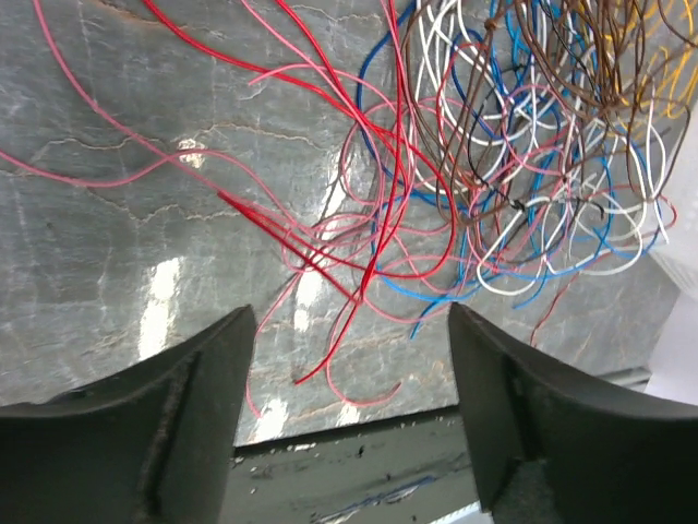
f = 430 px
Operator: Looking at this photo, what's the depth of the spot at pixel (60, 47)?
Robot: ~0.129 m
Operator: Looking at this photo, what's the depth of the spot at pixel (544, 179)?
Robot: ~0.307 m
Operator: Looking at this photo, what's the depth of the spot at pixel (483, 202)?
Robot: ~0.271 m
Operator: Looking at this photo, what's the depth of the spot at pixel (177, 61)?
Robot: ~0.149 m
